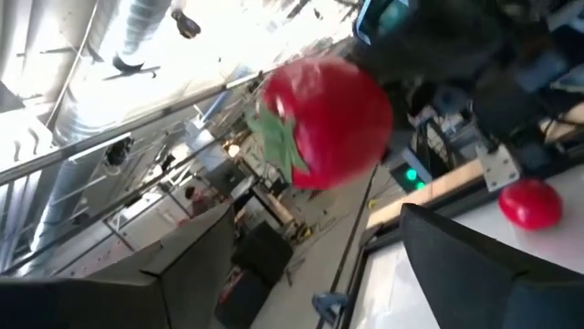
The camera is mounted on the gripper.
**Question:** Does the tomato at column 530, row 201 lie left or right of the jaws?
**Answer:** right

**Question:** how far do I still have to push forward to be even with the tomato at column 530, row 201
**Answer:** 24.2 centimeters

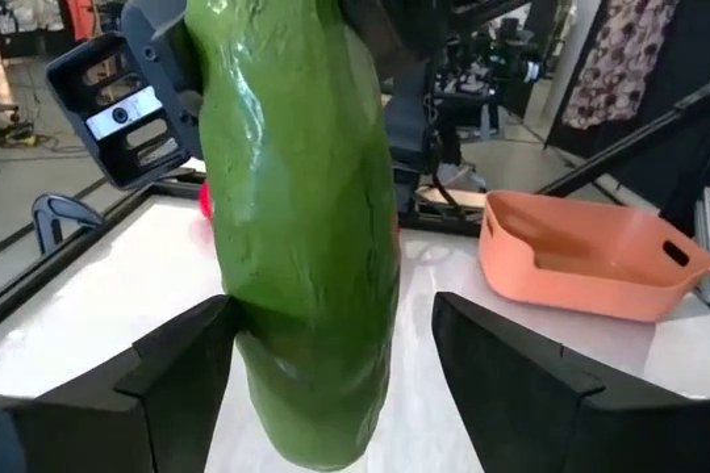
**Question:** Does the cucumber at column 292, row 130 lie left or right of the jaws?
**Answer:** left

